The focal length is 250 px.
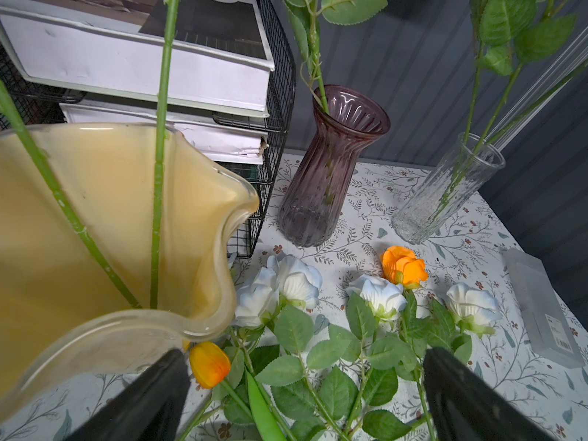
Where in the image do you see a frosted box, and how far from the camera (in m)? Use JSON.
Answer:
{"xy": [542, 305], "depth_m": 0.438}

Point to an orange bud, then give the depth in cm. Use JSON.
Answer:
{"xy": [209, 363], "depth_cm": 25.7}

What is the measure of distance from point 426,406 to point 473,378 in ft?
1.051

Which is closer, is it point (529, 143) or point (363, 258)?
point (363, 258)

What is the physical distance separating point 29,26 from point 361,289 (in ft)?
1.243

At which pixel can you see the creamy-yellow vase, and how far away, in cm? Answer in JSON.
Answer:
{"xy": [65, 229], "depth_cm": 16.1}

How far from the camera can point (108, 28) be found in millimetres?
170

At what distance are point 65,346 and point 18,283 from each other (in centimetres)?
8.3

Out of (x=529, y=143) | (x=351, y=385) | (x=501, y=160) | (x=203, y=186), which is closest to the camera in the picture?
(x=203, y=186)

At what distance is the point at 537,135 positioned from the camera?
58.8cm

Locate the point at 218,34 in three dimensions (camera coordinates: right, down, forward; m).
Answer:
(-0.063, -0.147, 0.210)

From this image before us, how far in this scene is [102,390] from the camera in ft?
0.836

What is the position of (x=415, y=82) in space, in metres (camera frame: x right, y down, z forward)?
(0.265, -0.281, 0.526)

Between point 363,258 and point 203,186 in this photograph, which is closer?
point 203,186

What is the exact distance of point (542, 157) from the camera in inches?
22.72

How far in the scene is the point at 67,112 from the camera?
0.691 ft

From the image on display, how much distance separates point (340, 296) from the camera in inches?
15.03

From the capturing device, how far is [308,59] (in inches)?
9.29

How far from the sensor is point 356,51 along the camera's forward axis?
0.466 meters

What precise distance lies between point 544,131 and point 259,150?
2.384 feet
